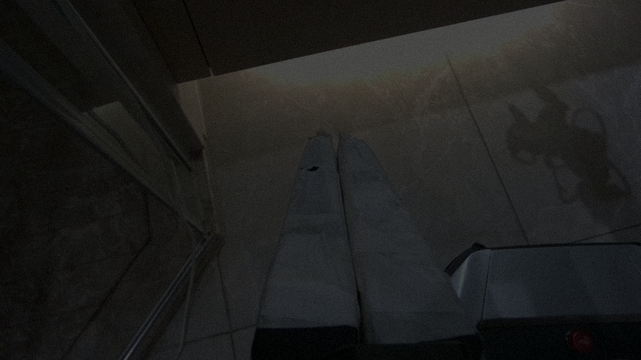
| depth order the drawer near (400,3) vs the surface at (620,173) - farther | The surface at (620,173). |
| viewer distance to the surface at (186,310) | 28.4 inches. |
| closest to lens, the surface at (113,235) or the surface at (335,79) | The surface at (113,235). |
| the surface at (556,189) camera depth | 33.4 inches. |
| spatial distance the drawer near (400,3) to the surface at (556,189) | 19.6 inches. |
